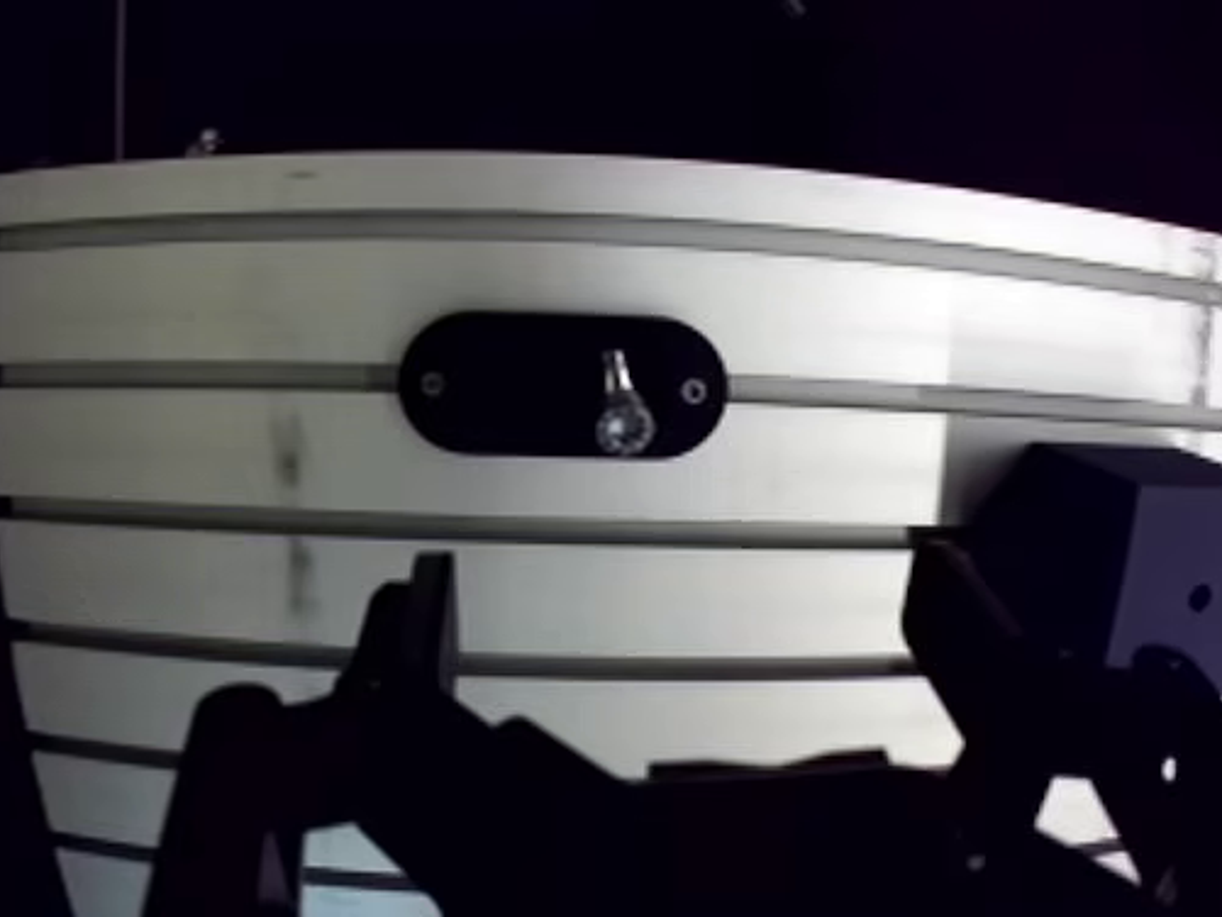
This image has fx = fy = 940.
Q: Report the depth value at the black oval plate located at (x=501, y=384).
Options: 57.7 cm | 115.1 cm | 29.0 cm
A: 29.0 cm
